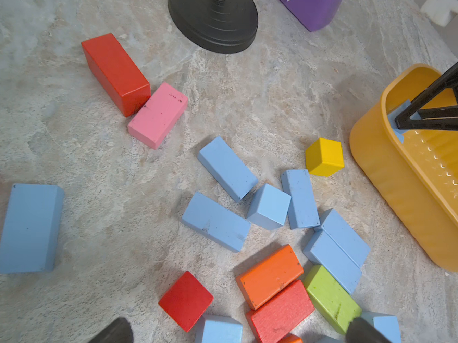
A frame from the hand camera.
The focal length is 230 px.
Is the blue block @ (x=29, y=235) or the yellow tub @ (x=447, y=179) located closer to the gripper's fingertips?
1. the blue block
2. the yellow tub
1.
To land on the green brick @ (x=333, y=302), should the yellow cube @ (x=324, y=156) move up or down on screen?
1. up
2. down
2.
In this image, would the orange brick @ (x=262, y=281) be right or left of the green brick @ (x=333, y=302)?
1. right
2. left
2.
